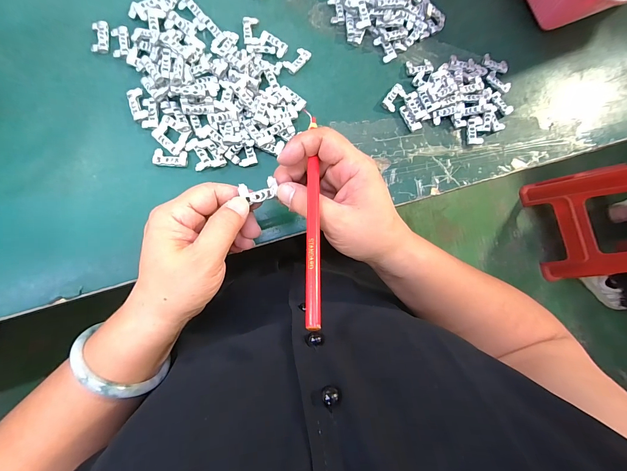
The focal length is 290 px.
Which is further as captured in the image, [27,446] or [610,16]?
[610,16]

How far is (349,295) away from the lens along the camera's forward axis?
0.912 feet

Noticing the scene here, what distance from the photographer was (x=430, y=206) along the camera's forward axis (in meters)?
1.095

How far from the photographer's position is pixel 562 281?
1.151 m

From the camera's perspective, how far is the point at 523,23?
36.6cm

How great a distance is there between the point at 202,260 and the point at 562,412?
0.767ft

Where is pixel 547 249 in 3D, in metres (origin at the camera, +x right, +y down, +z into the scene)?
(0.916, 0.056, 1.146)

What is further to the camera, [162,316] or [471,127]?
[471,127]

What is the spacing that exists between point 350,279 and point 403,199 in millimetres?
105

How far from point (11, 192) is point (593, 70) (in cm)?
64.9

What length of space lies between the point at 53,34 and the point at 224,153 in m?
0.204

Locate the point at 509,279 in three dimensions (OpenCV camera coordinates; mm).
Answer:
(755, 170, 1128)

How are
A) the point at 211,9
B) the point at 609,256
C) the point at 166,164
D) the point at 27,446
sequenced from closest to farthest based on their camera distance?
the point at 27,446 < the point at 166,164 < the point at 211,9 < the point at 609,256

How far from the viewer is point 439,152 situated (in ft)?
1.078

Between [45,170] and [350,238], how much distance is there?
288 millimetres

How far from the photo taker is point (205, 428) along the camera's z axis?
154 millimetres

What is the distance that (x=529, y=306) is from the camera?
275 millimetres

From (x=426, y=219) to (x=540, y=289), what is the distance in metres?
0.562

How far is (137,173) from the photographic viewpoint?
0.281 metres

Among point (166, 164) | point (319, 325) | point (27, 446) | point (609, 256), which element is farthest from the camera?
point (609, 256)

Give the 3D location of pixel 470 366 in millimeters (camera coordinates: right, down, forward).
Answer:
(101, 84, 189)

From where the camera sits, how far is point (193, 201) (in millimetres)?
205

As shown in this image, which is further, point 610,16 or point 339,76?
point 610,16
